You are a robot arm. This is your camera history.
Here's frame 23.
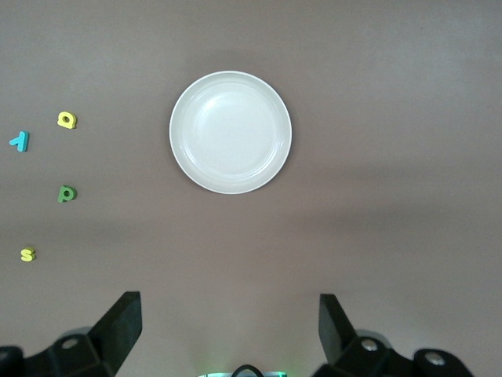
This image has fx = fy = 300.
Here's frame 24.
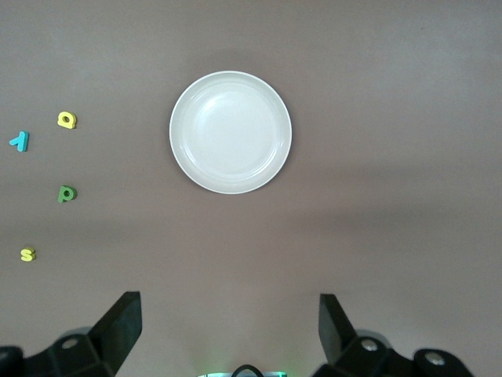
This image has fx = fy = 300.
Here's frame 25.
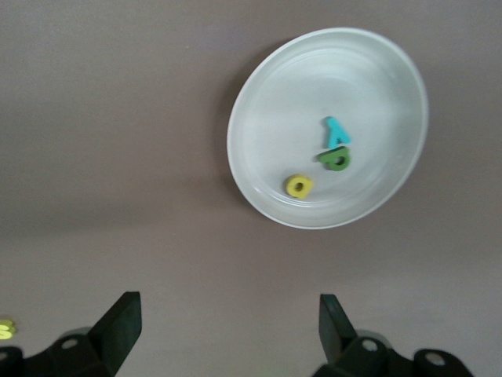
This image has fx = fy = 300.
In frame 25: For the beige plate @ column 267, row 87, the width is 20 cm.
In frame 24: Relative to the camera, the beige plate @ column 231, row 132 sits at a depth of 51 cm.
